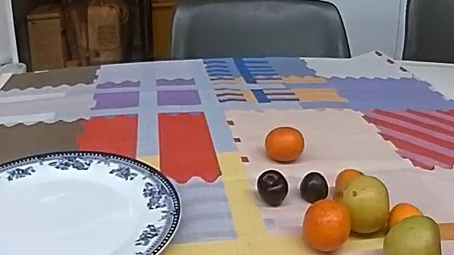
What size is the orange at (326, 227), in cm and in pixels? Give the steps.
True size ≈ 4.0 cm
Endpoints: (326, 199), (326, 252)
Apparent size = 252 - 199 = 53 px
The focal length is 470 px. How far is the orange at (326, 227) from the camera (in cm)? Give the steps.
Distance = focal length · true size / apparent size = 470 · 4.0 / 53 = 35.5 cm
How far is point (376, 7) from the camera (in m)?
1.26
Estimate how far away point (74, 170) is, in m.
0.46
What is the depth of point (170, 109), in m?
0.62
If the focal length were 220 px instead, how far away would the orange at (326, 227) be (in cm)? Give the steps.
Distance = focal length · true size / apparent size = 220 · 4.0 / 53 = 16.6 cm
